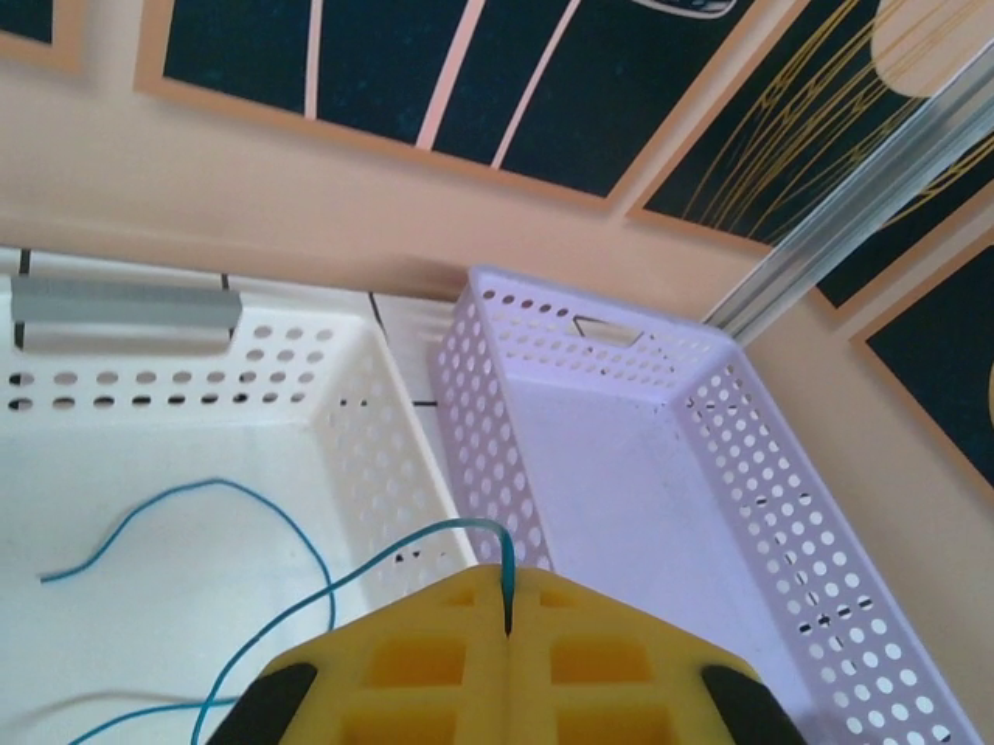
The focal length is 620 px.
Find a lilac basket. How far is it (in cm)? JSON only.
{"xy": [615, 430], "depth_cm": 47.6}
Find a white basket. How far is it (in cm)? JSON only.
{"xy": [295, 412], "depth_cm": 32.9}
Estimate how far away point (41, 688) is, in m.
0.21
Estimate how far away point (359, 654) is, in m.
0.07
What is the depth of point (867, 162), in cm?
55.8
